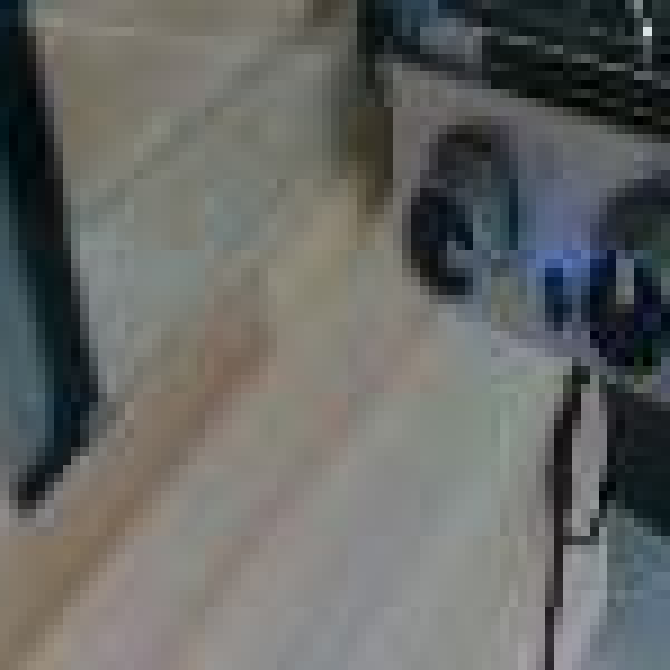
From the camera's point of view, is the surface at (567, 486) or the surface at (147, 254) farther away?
surface at (567, 486)
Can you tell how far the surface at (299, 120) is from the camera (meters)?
0.380
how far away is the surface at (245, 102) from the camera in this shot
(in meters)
0.356
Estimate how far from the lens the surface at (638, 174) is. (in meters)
0.335
